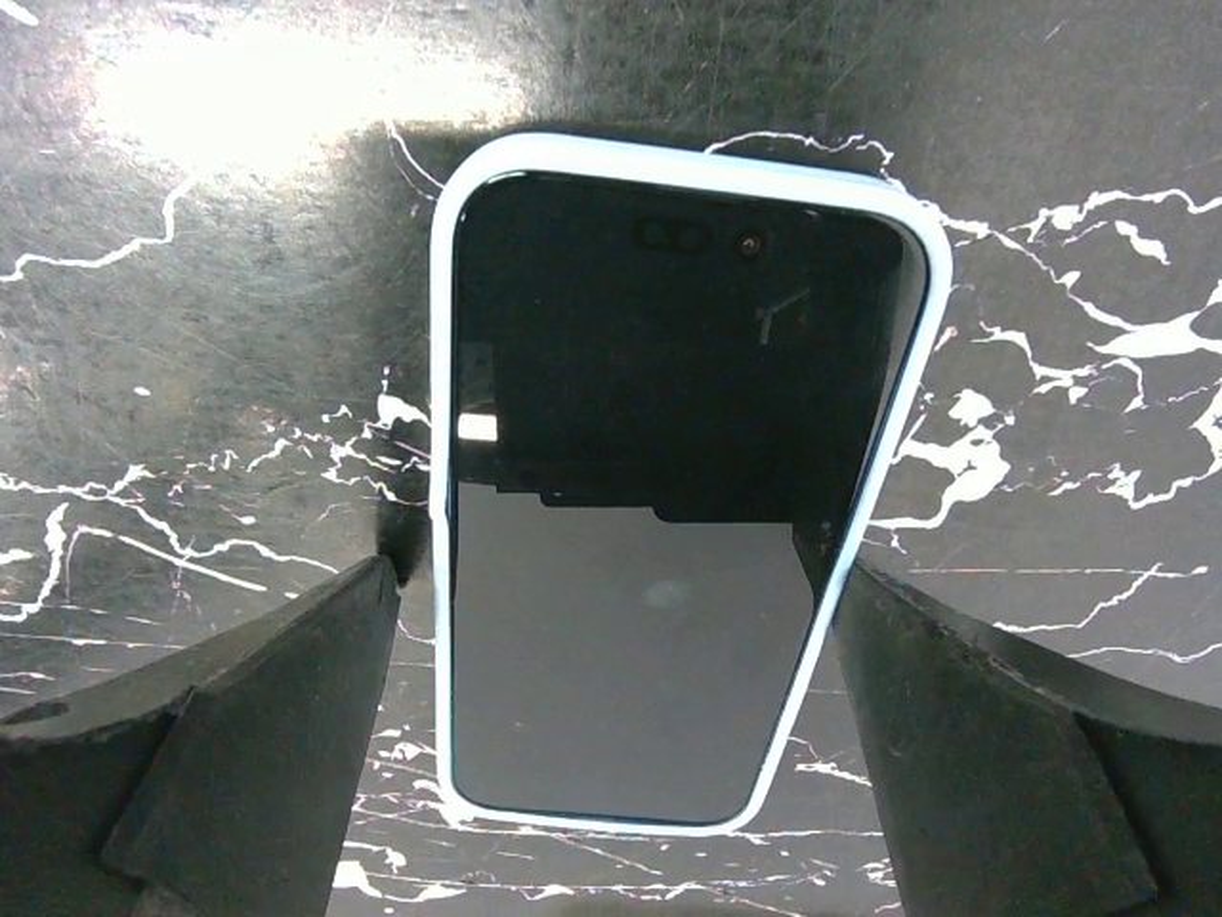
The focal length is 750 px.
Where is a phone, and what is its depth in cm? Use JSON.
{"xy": [684, 339], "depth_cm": 11.8}
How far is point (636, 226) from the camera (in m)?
0.11
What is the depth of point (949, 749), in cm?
9.1
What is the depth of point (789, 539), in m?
0.14
